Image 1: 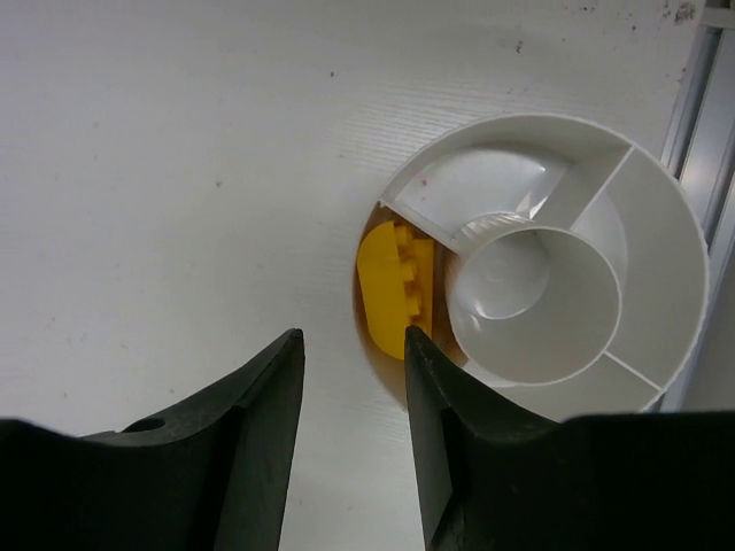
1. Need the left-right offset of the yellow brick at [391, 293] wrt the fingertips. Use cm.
The lateral shift required before the jaws line up with the yellow brick at [391, 293] is 1.5 cm to the right.
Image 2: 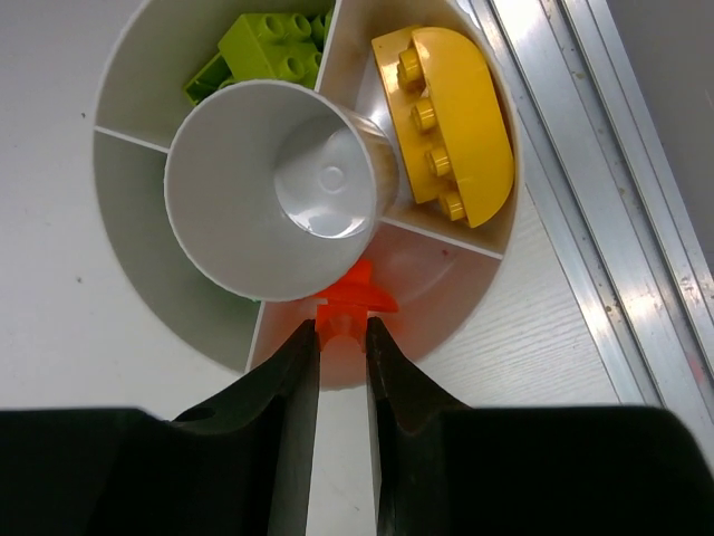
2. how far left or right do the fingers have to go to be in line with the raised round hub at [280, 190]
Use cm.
The left/right gap between the gripper fingers and the raised round hub at [280, 190] measures 3.3 cm to the left.
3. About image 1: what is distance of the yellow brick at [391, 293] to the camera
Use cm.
Relative to the camera, the yellow brick at [391, 293] sits at a depth of 20.2 cm.
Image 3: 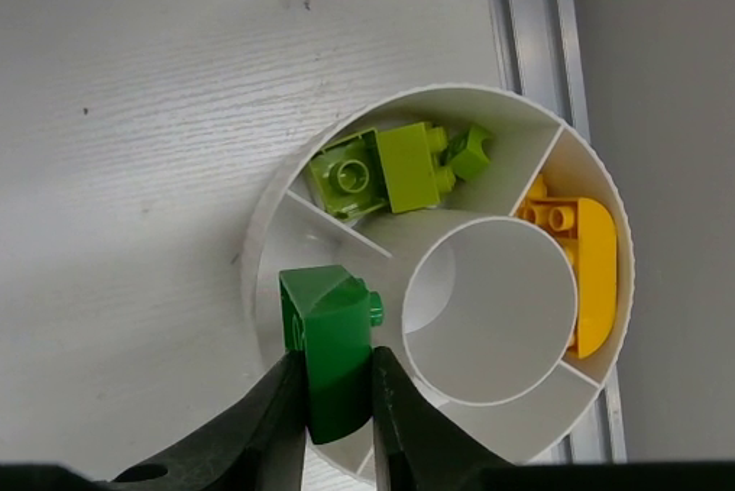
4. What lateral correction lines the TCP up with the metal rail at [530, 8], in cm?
Measured left/right from the fingertips, the metal rail at [530, 8] sits 10.0 cm to the right.
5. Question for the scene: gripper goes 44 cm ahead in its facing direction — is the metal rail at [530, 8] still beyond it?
No
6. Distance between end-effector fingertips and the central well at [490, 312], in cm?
Straight-line range from the fingertips to the central well at [490, 312]: 10.7 cm.
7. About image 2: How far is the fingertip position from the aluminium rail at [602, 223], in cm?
The aluminium rail at [602, 223] lies roughly 17.0 cm from the fingertips.
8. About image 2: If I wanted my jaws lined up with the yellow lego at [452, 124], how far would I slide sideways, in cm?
The side-to-side move that centers the gripper on the yellow lego at [452, 124] is 3.5 cm to the right.
